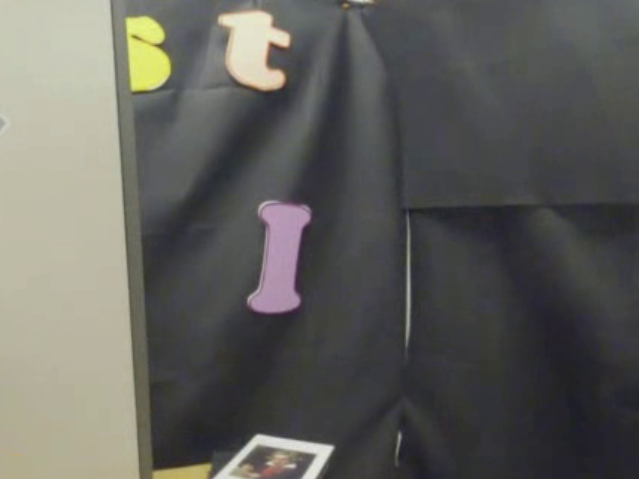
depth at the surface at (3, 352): 0.37 m
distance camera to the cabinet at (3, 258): 0.37 m
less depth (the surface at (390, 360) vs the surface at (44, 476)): the surface at (44, 476)
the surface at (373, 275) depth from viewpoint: 1.25 m
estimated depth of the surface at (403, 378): 1.30 m
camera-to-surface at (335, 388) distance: 1.22 m
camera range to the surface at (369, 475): 1.29 m
